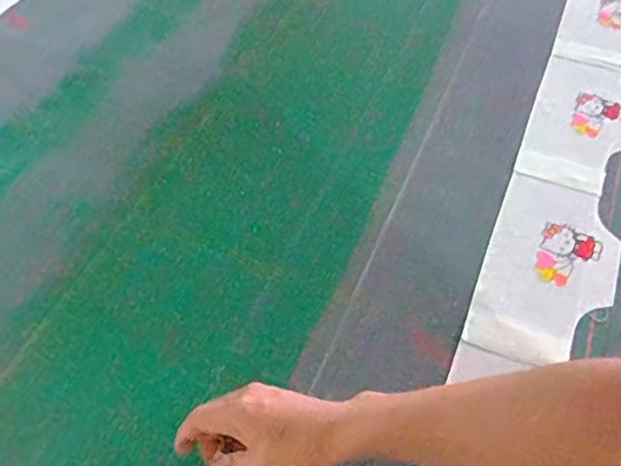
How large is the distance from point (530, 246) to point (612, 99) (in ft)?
0.98

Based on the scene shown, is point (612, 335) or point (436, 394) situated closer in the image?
point (436, 394)

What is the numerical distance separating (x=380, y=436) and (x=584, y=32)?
758 mm

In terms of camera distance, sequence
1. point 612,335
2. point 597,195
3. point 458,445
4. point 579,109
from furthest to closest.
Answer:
point 579,109 → point 597,195 → point 612,335 → point 458,445

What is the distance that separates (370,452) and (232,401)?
11.5 centimetres

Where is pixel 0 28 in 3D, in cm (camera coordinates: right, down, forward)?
(-41.2, -27.3, 91.3)

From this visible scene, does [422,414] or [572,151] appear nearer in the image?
[422,414]

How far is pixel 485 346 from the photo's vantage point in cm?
64.8

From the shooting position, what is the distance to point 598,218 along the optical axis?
75.1 centimetres

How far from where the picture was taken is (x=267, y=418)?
20.50 inches

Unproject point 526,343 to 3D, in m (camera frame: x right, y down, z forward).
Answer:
(0.215, 0.109, 0.659)

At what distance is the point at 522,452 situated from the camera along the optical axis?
1.525 feet

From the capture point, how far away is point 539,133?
2.708 ft

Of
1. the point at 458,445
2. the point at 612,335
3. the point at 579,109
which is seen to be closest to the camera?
the point at 458,445

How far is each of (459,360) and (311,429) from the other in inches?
7.72

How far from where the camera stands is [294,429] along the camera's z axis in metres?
0.52

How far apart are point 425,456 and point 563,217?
0.37 metres

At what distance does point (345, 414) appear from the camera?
52.4 cm

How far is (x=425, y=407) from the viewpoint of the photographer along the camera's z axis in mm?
507

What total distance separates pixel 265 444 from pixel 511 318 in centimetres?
29.5

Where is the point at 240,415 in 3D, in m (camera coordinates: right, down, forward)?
(-0.053, 0.141, 0.524)

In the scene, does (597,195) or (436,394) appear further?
(597,195)

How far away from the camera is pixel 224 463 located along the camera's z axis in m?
0.56
